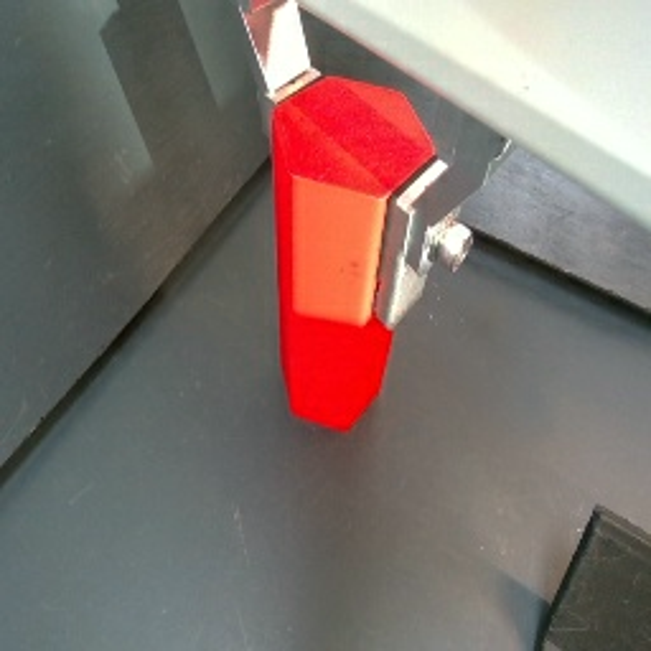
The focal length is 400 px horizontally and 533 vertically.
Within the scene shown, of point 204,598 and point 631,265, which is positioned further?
point 631,265

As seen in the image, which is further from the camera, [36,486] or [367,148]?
[36,486]

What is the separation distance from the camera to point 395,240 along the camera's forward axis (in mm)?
107

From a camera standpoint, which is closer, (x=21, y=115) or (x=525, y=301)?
(x=21, y=115)

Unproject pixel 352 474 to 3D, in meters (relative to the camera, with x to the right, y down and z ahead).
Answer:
(0.015, 0.048, 0.174)

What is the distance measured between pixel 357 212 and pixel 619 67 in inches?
2.34

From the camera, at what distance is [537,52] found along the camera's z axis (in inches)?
2.57

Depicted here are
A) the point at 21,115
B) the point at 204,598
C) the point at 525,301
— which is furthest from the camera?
the point at 525,301

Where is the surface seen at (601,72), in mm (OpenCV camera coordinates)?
(44, -30, 61)

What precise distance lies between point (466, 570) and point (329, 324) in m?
0.09

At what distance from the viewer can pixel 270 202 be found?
0.26 m

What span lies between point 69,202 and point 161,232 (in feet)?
0.14

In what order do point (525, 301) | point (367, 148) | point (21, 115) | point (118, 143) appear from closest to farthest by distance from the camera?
point (367, 148)
point (21, 115)
point (118, 143)
point (525, 301)

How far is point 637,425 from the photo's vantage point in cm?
19.1

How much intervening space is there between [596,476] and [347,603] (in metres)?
0.12

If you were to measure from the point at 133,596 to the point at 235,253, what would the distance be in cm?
14.2

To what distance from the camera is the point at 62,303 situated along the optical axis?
7.01 inches

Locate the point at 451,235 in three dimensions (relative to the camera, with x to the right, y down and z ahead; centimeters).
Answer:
(3.5, -1.8, 10.3)

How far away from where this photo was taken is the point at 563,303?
0.747 feet

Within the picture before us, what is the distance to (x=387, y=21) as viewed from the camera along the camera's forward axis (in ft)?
0.26

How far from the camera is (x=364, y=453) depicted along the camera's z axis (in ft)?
0.59

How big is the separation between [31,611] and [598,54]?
0.20 meters

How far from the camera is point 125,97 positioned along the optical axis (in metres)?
0.20
